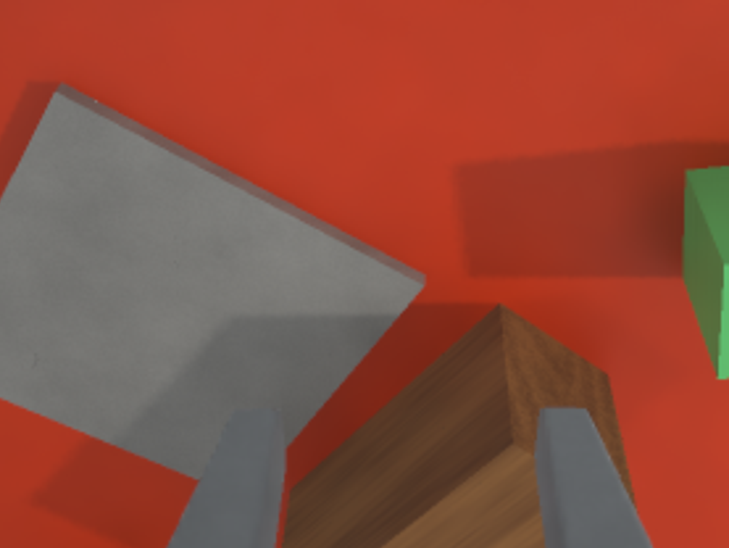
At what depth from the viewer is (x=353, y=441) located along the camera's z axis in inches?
11.60

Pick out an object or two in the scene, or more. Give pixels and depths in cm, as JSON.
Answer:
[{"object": "block", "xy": [432, 504], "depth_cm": 23.9}, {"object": "tile", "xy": [159, 293], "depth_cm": 26.2}]

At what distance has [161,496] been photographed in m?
0.320

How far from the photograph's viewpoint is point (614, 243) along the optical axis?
24.9cm

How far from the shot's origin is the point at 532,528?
0.793 ft

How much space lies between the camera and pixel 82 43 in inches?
8.80

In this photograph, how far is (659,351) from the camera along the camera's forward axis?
0.890 ft

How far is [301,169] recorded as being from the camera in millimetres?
241

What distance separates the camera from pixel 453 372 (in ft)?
0.869
